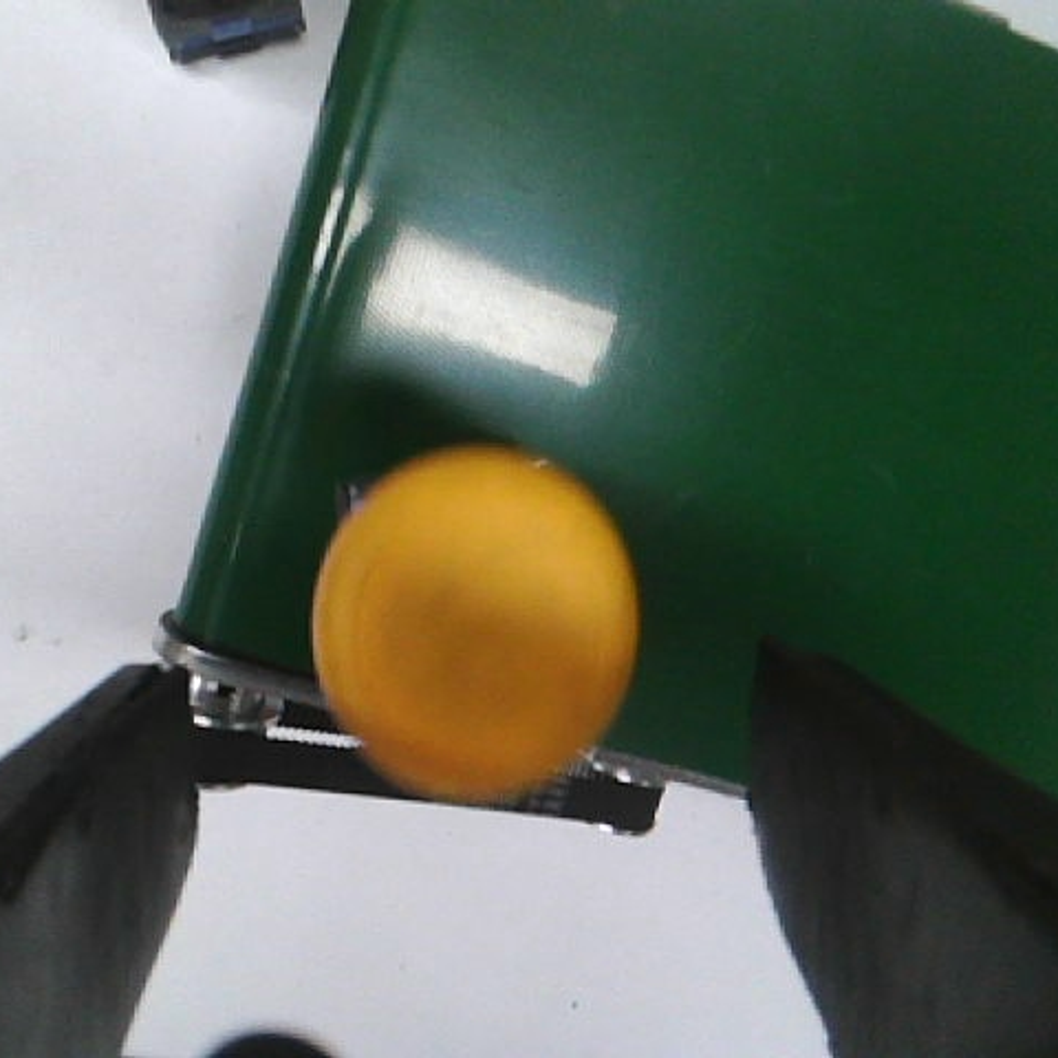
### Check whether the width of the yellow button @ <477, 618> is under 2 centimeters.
no

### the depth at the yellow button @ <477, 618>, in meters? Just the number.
0.139

